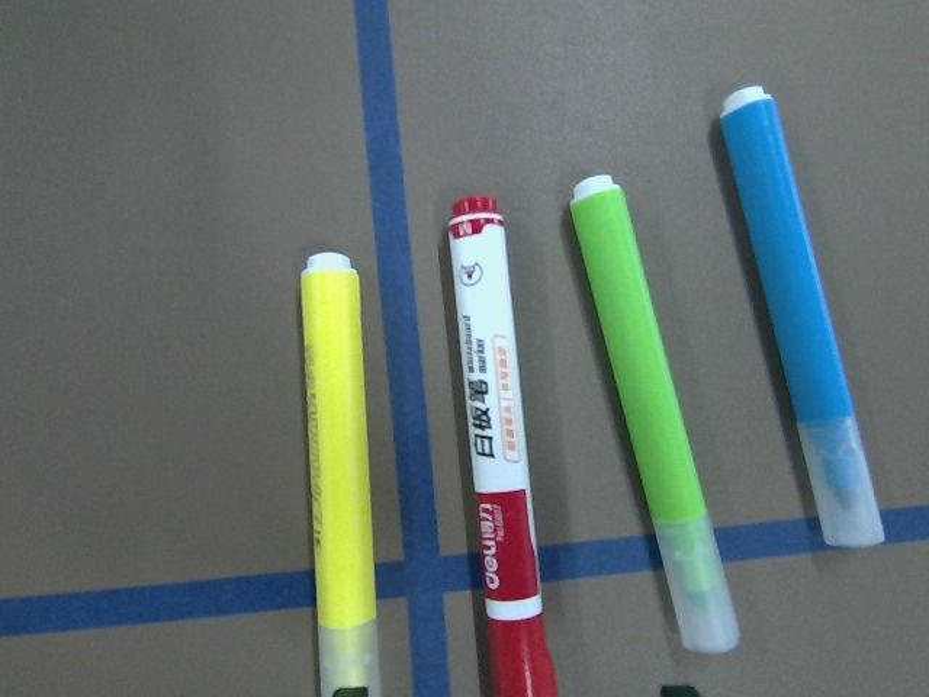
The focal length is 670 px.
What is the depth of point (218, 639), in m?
0.183
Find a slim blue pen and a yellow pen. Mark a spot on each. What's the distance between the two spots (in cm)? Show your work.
Slim blue pen: pixel (797, 307), depth: about 19.0 cm
Yellow pen: pixel (338, 463), depth: about 17.7 cm
Difference across the image: about 13.3 cm
Depth difference = 19.0 - 17.7 = 1.3 cm
Distance = sqrt(difference across the image^2 + depth difference^2) = sqrt(13.3^2 + 1.3^2) = 13.4 cm
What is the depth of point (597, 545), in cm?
19.2
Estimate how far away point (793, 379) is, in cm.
19.3
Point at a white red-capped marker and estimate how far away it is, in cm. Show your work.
Pixel: (495, 452)
Edge pixels: (470, 451), (526, 445)
Apparent size = sqrt((526 - 470)^2 + (451 - 445)^2) = 56 px
Physical size: about 1.5 cm
Distance = focal length * physical size / apparent size = 670 * 1.5 / 56 = 17.9 cm
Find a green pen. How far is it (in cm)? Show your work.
Pixel: (646, 423)
Edge pixels: (589, 178), (715, 652)
Apparent size = sqrt((715 - 589)^2 + (652 - 178)^2) = 490 px
Physical size: about 13.4 cm
Distance = focal length * physical size / apparent size = 670 * 13.4 / 490 = 18.3 cm
